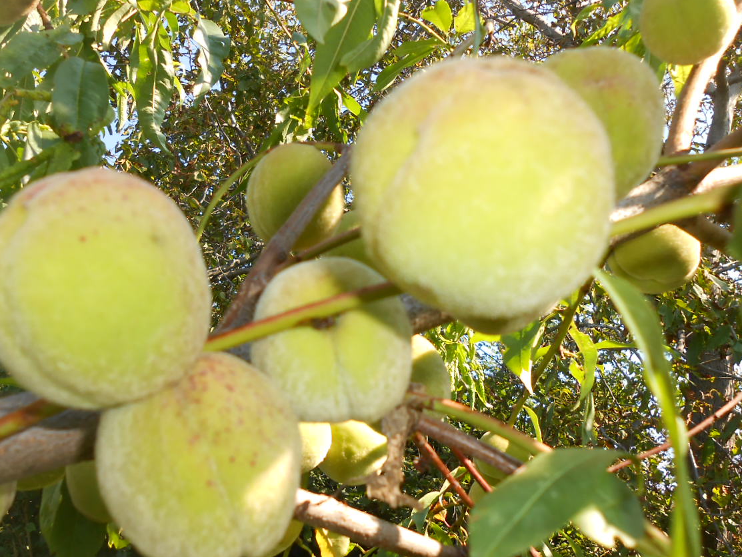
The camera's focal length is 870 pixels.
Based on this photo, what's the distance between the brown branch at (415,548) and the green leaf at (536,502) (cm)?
13.9 cm.
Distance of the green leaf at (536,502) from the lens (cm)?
19.7 cm.
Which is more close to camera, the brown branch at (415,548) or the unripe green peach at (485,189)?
The unripe green peach.
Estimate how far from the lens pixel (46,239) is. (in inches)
7.5 in.
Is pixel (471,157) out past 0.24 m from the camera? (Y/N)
N.
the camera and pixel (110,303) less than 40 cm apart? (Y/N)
Y.
